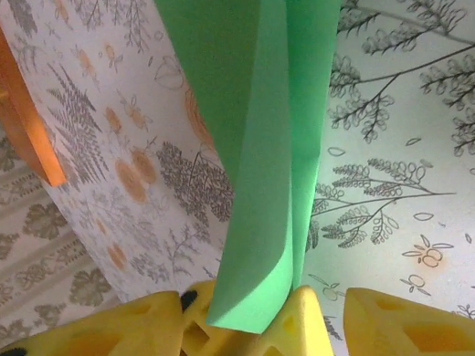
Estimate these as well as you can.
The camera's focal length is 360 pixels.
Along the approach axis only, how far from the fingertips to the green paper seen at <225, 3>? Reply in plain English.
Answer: Looking down the gripper's axis, the fingertips are behind the green paper seen at <225, 3> by 62 mm.
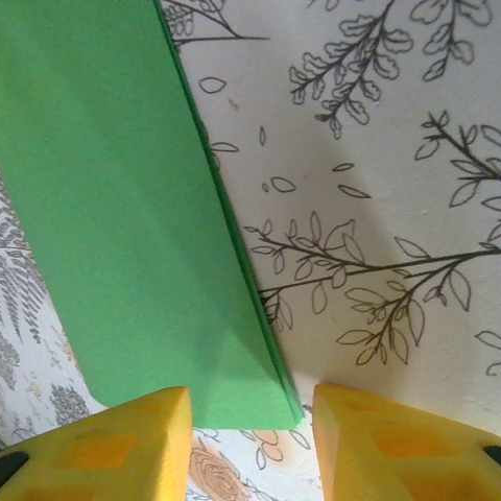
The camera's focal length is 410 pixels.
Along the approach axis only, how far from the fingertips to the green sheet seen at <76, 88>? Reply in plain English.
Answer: Looking down the gripper's axis, the fingertips are behind the green sheet seen at <76, 88> by 42 mm.
